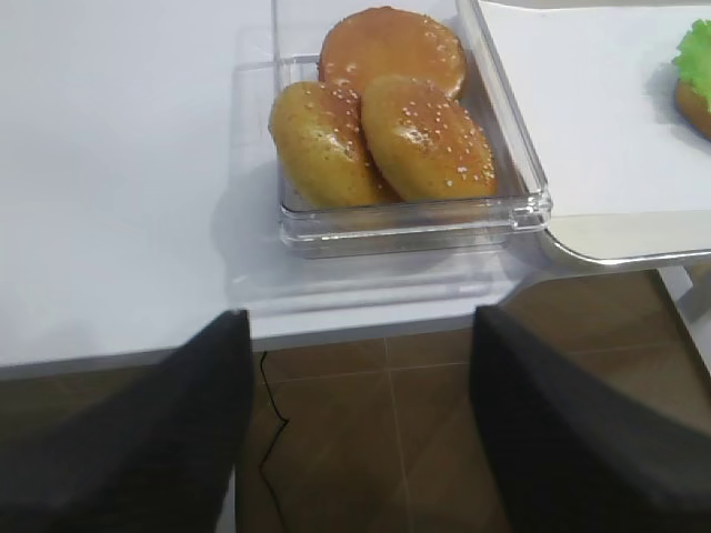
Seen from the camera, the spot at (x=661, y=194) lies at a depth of 0.340 metres.
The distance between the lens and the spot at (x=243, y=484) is 0.958 metres.
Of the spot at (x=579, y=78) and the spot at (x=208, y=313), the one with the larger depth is the spot at (x=579, y=78).
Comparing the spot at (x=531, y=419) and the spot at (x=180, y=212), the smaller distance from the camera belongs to the spot at (x=531, y=419).
